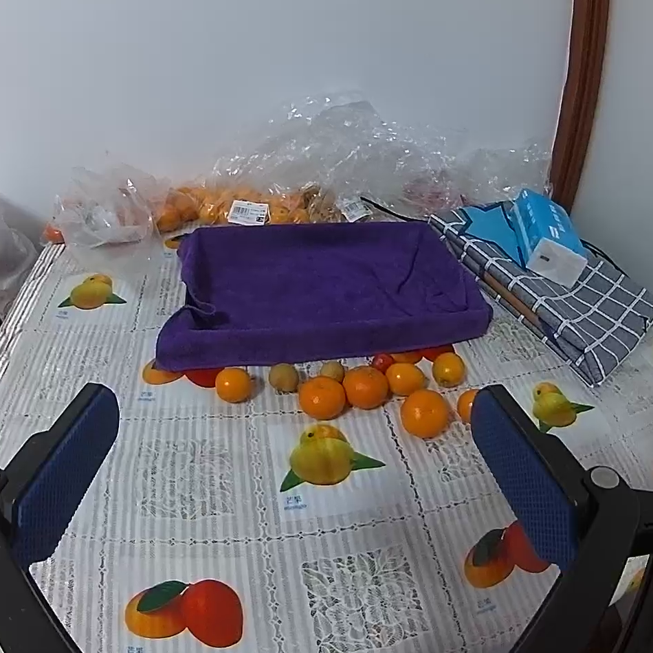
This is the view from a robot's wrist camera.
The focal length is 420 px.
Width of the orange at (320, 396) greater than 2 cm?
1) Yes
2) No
1
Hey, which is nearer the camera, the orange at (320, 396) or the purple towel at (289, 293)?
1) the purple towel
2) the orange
2
